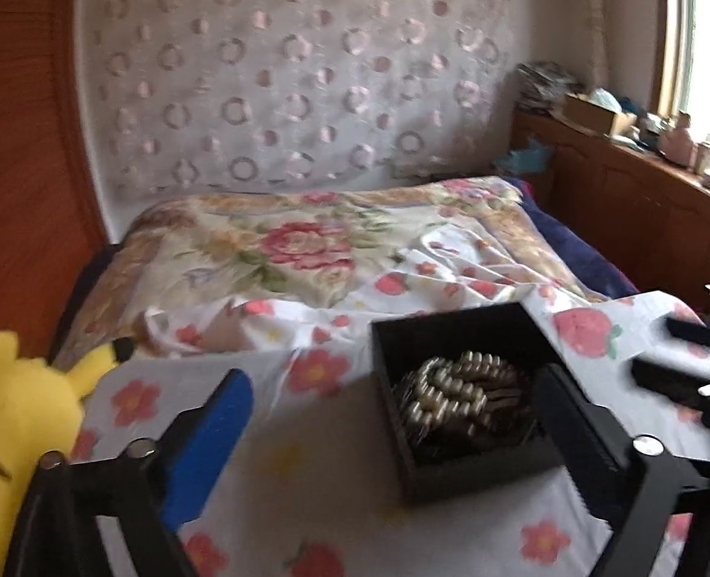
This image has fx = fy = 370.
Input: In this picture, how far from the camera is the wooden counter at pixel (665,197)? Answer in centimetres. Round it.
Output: 101 centimetres
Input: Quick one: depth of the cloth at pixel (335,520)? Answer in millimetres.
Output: 203 millimetres
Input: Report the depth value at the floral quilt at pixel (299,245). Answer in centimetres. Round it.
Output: 103 centimetres
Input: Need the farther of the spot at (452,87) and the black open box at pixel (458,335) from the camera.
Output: the spot at (452,87)
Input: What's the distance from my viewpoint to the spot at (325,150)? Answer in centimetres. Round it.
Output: 190 centimetres
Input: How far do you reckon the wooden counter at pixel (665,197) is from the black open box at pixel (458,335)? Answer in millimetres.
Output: 1377 millimetres
